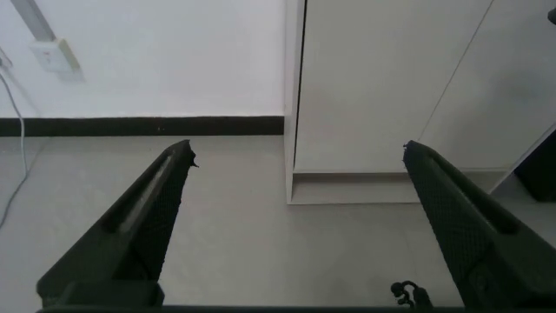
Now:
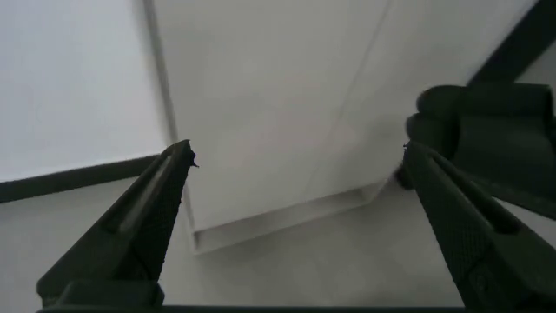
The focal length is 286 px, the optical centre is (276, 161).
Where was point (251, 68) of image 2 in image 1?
out of view
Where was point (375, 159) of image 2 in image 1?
[508, 111]
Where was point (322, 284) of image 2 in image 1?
[412, 247]
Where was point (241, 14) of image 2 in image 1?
out of view
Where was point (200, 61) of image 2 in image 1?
out of view
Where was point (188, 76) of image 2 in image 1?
out of view
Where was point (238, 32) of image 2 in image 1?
out of view
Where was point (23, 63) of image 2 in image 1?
out of view
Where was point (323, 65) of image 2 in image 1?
out of view
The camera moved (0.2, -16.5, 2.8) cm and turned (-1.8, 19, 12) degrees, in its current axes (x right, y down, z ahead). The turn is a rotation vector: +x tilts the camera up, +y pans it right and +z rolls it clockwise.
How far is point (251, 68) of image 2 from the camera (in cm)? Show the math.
Same point in image 1: out of view, so can't triangulate
Depth by eye ≈ 29.1 cm
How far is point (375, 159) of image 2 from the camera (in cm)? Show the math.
Same point in image 1: (508, 111)
Lens distortion: small
Corrected for the turn = (508, 111) rotated by (1.8, -19, -12) degrees = (369, 80)
Parallax in y = 80 - 159 = -79 px
Pixels from centre = 80 - 161 = -81 px
Depth = (focal length * move down - pixels from centre * move ahead) / parallax = (286 * (-16.5) - (-81) * 2.8) / (-79) = (-4719 - (-226.8)) / (-79) = -4492.2 / (-79) = 56.9 cm
